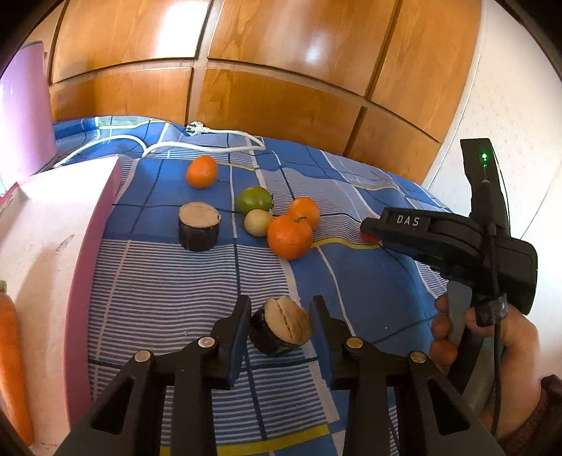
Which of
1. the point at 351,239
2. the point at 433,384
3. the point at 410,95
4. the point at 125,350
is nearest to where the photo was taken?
the point at 433,384

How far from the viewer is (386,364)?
65 mm

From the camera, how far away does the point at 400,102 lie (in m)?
0.42

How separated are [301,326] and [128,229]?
166 mm

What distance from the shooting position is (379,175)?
46.0 cm

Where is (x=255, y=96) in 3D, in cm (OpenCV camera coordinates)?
(-4.9, -30.5, 36.8)

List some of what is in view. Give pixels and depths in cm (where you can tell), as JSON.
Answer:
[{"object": "pale yellow fruit", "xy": [257, 223], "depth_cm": 19.2}, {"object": "carrot", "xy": [10, 361]}, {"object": "green tomato", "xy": [255, 199], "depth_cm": 20.7}, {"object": "dark round chunk", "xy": [281, 327], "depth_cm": 10.7}, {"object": "pink-and-white box", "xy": [52, 246]}, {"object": "blue checked bedspread", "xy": [351, 280], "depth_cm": 18.5}]

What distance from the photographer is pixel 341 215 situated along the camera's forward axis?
0.880 feet

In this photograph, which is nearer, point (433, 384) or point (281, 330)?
point (433, 384)

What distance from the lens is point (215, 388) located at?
0.06 metres

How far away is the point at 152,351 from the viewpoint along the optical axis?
9.8 centimetres

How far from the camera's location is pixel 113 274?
0.12m

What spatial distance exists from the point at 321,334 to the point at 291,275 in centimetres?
8.9

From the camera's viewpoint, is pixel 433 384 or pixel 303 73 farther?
pixel 303 73

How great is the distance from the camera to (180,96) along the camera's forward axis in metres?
0.32

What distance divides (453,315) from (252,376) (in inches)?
5.32

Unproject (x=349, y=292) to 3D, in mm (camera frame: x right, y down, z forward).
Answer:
(60, 41, 175)

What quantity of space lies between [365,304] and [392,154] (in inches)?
22.15
